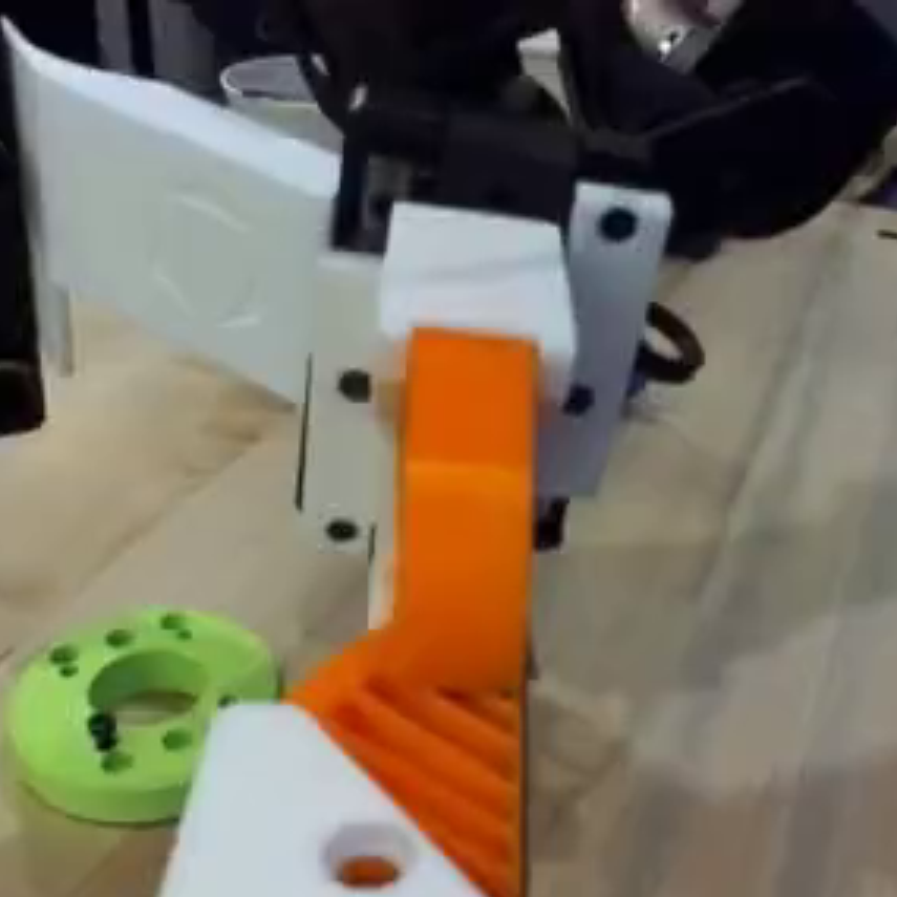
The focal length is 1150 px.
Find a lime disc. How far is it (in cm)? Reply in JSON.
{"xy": [143, 709], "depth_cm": 39.5}
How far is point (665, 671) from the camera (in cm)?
43.9
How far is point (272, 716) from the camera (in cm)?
15.6
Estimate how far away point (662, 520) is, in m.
0.523
